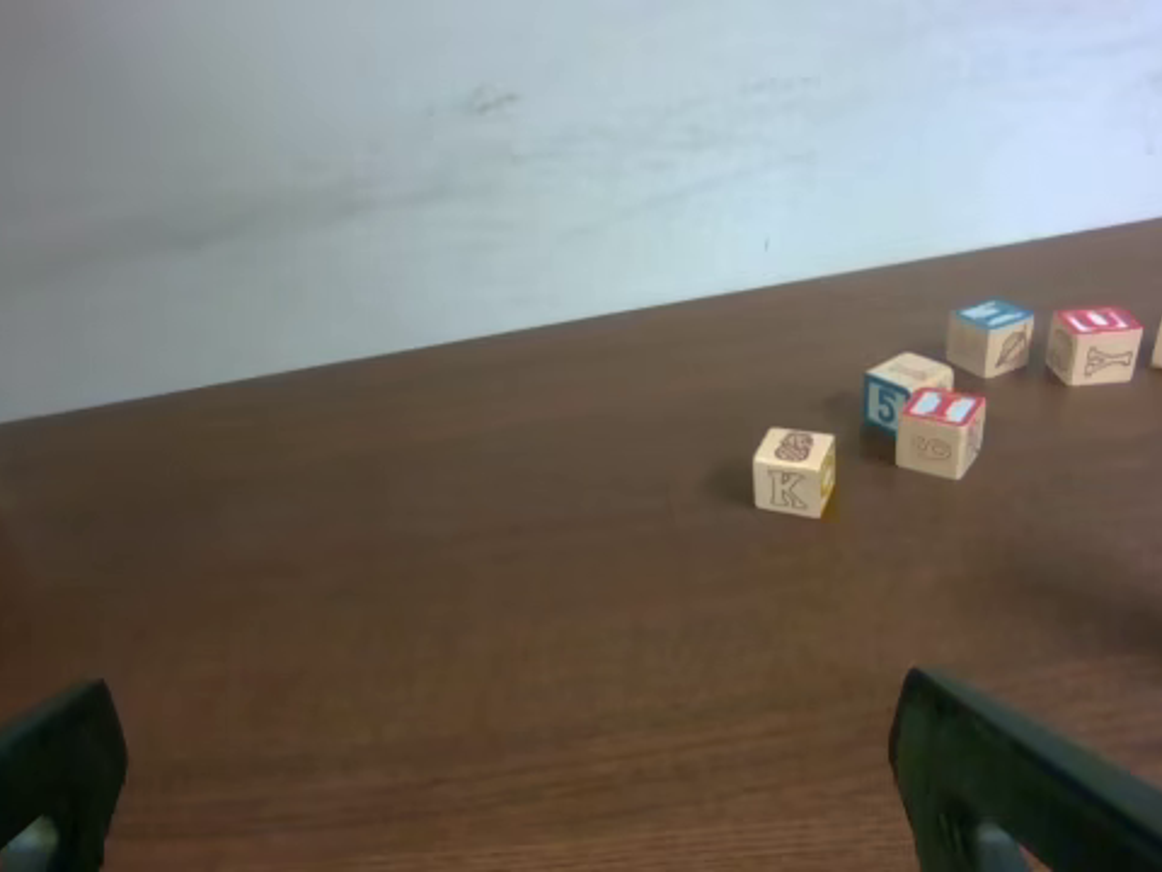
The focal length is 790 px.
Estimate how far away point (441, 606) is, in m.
0.369
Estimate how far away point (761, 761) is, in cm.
26.8
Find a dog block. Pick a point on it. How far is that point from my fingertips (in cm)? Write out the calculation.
Where the fingertips would meet: at (504, 716), depth ≈ 9.5 cm
Dog block: at (1095, 335), depth ≈ 40.0 cm
Forward = object depth - fingertip depth = 40.0 - 9.5 = 30.5 cm
Right of the fingertips ≈ 30.1 cm
Down from the fingertips ≈ -8.6 cm
Distance = sqrt(forward^2 + right^2 + down^2) = sqrt(30.5^2 + 30.1^2 + (-8.6)^2) = 43.7 cm
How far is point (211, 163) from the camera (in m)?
0.573
